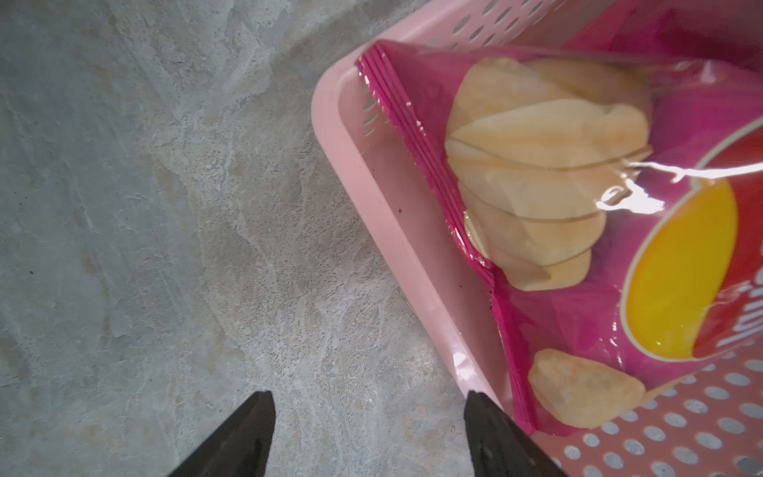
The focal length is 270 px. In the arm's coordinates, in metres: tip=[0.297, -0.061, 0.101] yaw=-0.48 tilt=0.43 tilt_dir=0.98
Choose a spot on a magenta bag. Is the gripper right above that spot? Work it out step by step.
Magenta bag: pixel (594, 177)
Spot straight below the gripper: (365, 321)
Offset right in the image ≈ 0.072 m
Offset up in the image ≈ 0.072 m
Image right, in the arm's axes = (cos(yaw), sin(yaw)) = (cos(-0.48), sin(-0.48)) = (0.887, -0.462)
Image up, in the arm's axes = (-sin(yaw), cos(yaw)) = (0.462, 0.887)
Move = offset right * image right + offset up * image up = 0.072 * (0.887, -0.462) + 0.072 * (0.462, 0.887) = (0.097, 0.031) m
Goal = tip + move = (0.297, -0.061) + (0.097, 0.031) = (0.394, -0.030) m
Distance to move = sqrt(0.097^2 + 0.031^2) = 0.102 m
Lined up (within 0.02 m)? 0.102 >= 0.02, so no
